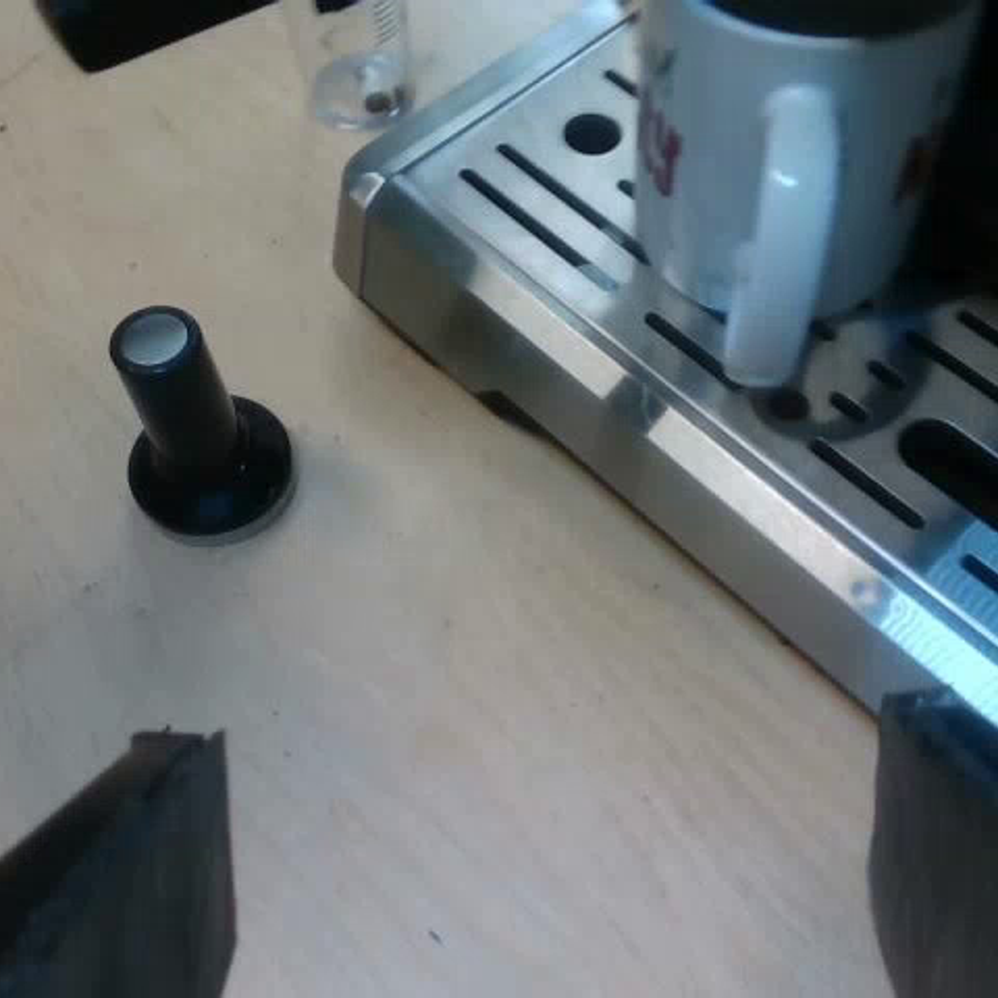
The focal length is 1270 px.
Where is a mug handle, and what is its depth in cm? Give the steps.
Pixel: (772, 312)
Edge pixels: (756, 385), (814, 87)
Size in the image = √((814 - 756)² + (385 - 87)²) = 304 px
Real size ≈ 7.0 cm
Depth = focal length · real size / size in the image = 1270 · 7.0 / 304 = 29.2 cm
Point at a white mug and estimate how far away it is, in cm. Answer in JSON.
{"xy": [795, 115], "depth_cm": 28.8}
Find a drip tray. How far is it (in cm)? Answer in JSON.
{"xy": [942, 510], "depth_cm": 32.7}
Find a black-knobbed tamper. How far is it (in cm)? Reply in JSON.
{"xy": [213, 477], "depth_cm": 38.5}
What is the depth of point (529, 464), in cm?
40.4
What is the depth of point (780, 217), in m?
0.283
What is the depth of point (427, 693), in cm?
36.4
